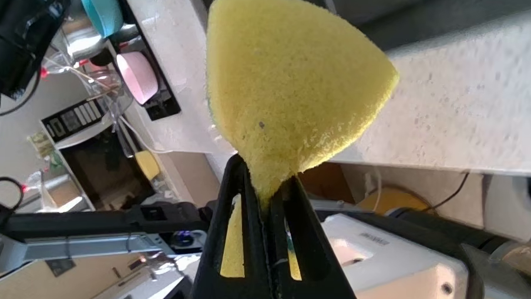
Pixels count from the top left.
### What's the end-to-end length of the pink bowl?
0.113 m

### In the real world, how wide is the pink bowl?
0.070 m

### camera to the pink bowl distance pls
0.861 m

